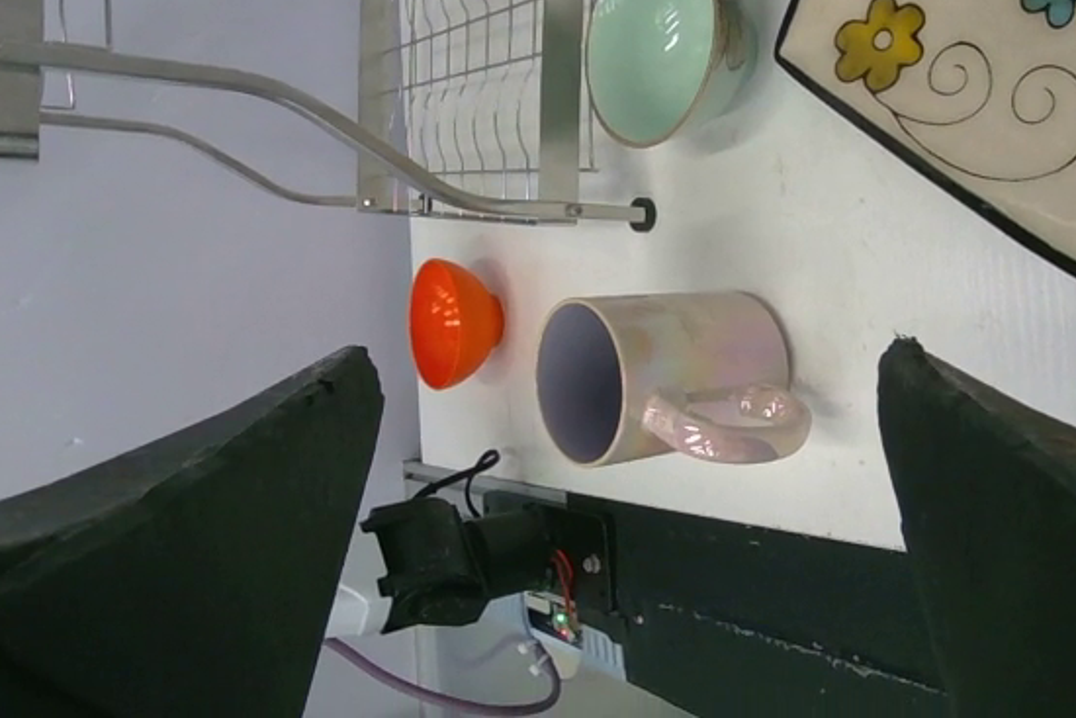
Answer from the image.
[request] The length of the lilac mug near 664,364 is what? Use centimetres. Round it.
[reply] 14 cm or so.
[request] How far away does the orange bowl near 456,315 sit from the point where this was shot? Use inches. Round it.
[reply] Roughly 29 in from the viewpoint.
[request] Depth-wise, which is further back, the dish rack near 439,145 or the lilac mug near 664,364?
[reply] The dish rack.
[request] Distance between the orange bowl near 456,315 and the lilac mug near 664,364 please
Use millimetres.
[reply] Around 370 mm, point to point.
